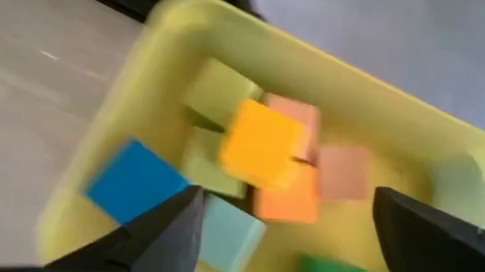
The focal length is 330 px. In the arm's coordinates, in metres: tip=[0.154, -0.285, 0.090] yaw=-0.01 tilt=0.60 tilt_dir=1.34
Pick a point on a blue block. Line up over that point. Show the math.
Blue block: at (139, 180)
Where the gripper would land: (262, 210)
Error right in the picture ≈ -0.053 m
Error up in the picture ≈ 0.010 m
Picture right, in the arm's axes = (cos(yaw), sin(yaw)) = (cos(-0.01), sin(-0.01)) = (1.000, -0.010)
Picture up, in the arm's axes = (-sin(yaw), cos(yaw)) = (0.010, 1.000)
Move = error right * picture right + error up * picture up = -0.053 * (1.000, -0.010) + 0.010 * (0.010, 1.000) = (-0.053, 0.011) m
Target = tip + move = (0.154, -0.285) + (-0.053, 0.011) = (0.101, -0.274) m
Length of the move = sqrt((-0.053)^2 + 0.011^2) = 0.054 m
Already lined up (within 0.02 m)? 0.054 >= 0.02, so no
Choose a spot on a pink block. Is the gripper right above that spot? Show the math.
Pink block: at (341, 159)
Where the gripper would land: (262, 210)
Error right in the picture ≈ 0.043 m
Error up in the picture ≈ 0.026 m
Picture right, in the arm's axes = (cos(yaw), sin(yaw)) = (cos(-0.01), sin(-0.01)) = (1.000, -0.010)
Picture up, in the arm's axes = (-sin(yaw), cos(yaw)) = (0.010, 1.000)
Move = error right * picture right + error up * picture up = 0.043 * (1.000, -0.010) + 0.026 * (0.010, 1.000) = (0.043, 0.026) m
Target = tip + move = (0.154, -0.285) + (0.043, 0.026) = (0.197, -0.259) m
Length of the move = sqrt(0.043^2 + 0.026^2) = 0.050 m
Lined up (within 0.02 m)? 0.050 >= 0.02, so no
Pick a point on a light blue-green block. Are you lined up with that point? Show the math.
Light blue-green block: at (232, 230)
Where the gripper would land: (262, 210)
Error right in the picture ≈ -0.014 m
Error up in the picture ≈ -0.009 m
Picture right, in the arm's axes = (cos(yaw), sin(yaw)) = (cos(-0.01), sin(-0.01)) = (1.000, -0.010)
Picture up, in the arm's axes = (-sin(yaw), cos(yaw)) = (0.010, 1.000)
Move = error right * picture right + error up * picture up = -0.014 * (1.000, -0.010) + (-0.009) * (0.010, 1.000) = (-0.014, -0.009) m
Target = tip + move = (0.154, -0.285) + (-0.014, -0.009) = (0.140, -0.294) m
Length of the move = sqrt((-0.014)^2 + (-0.009)^2) = 0.017 m
Lined up (within 0.02 m)? 0.017 < 0.02, so yes
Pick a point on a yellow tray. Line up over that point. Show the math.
Yellow tray: at (445, 163)
Where the gripper would land: (262, 210)
Error right in the picture ≈ 0.108 m
Error up in the picture ≈ 0.027 m
Picture right, in the arm's axes = (cos(yaw), sin(yaw)) = (cos(-0.01), sin(-0.01)) = (1.000, -0.010)
Picture up, in the arm's axes = (-sin(yaw), cos(yaw)) = (0.010, 1.000)
Move = error right * picture right + error up * picture up = 0.108 * (1.000, -0.010) + 0.027 * (0.010, 1.000) = (0.108, 0.026) m
Target = tip + move = (0.154, -0.285) + (0.108, 0.026) = (0.262, -0.259) m
Length of the move = sqrt(0.108^2 + 0.026^2) = 0.111 m
Already lined up (within 0.02 m)? 0.111 >= 0.02, so no
